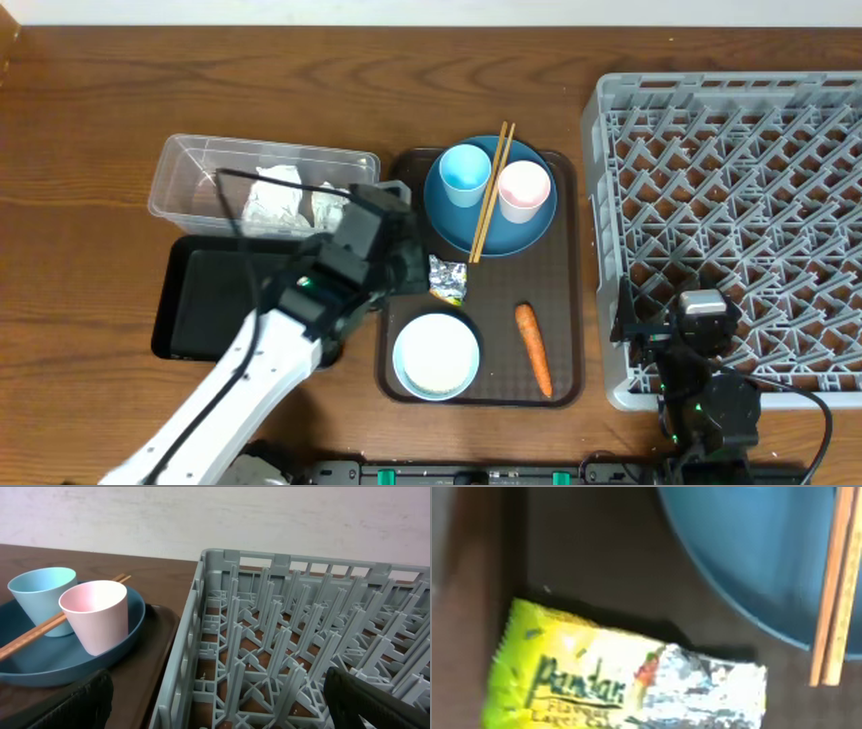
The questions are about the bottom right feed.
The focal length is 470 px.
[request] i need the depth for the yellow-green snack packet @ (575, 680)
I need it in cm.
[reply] Close to 22.1 cm.
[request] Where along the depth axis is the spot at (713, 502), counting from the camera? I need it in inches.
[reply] Roughly 9.8 in from the viewpoint.
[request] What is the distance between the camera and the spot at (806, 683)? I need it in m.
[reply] The camera is 0.251 m from the spot at (806, 683).
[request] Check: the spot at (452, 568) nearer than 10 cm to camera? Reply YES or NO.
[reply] NO
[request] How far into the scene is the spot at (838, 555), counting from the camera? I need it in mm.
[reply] 203 mm.
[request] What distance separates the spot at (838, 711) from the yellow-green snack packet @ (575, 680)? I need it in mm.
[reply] Just about 147 mm.
